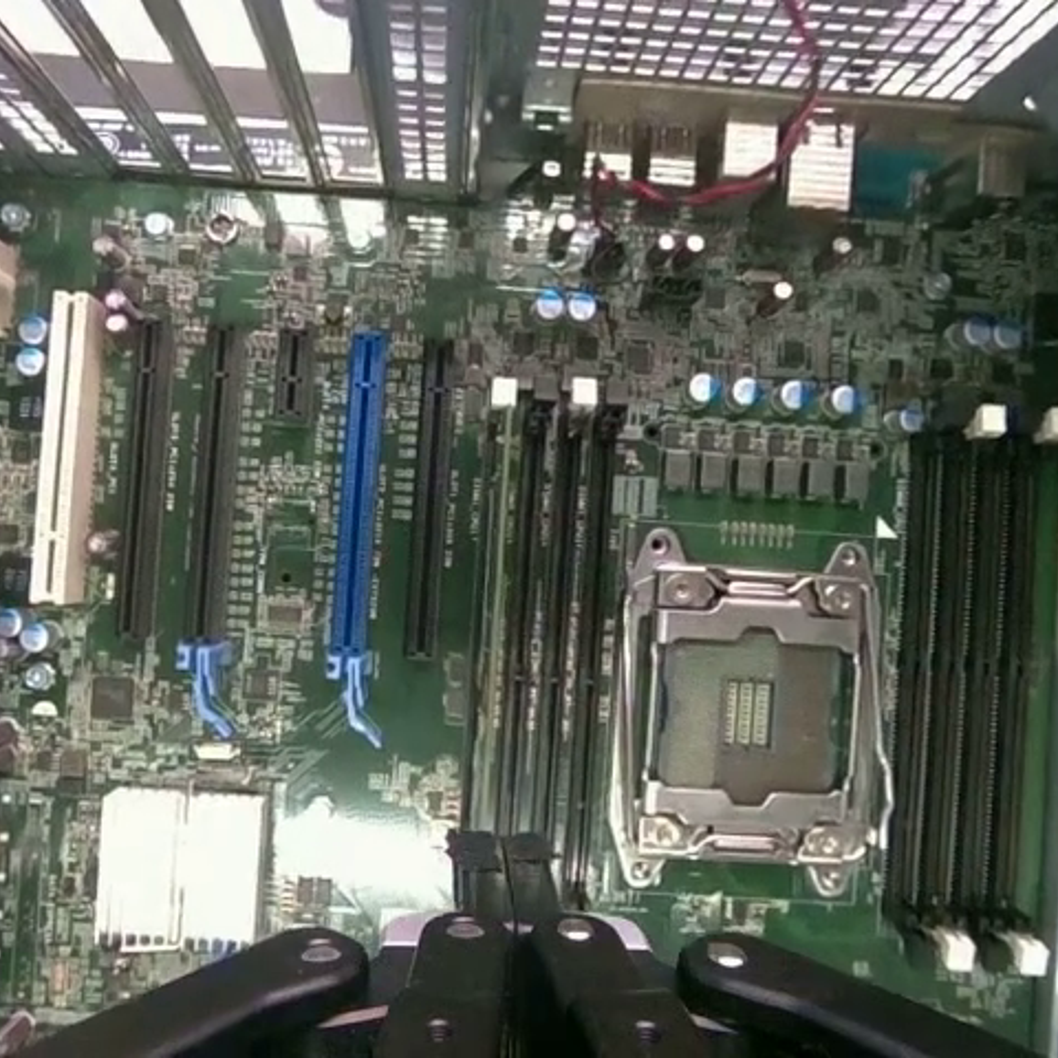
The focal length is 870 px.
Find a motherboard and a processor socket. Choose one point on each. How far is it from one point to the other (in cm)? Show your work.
Motherboard: at (624, 538), depth ≈ 25.1 cm
Processor socket: at (748, 717), depth ≈ 24.8 cm
Offset in the image plane ≈ 6.2 cm
Depth offset = 25.1 − 24.8 = 0.3 cm
Straight-line distance = √(offset in the image plane² + depth offset²) = √(6.2² + 0.3²) = 6.2 cm
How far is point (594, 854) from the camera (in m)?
0.248
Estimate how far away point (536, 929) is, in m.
0.103
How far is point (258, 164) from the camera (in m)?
0.239
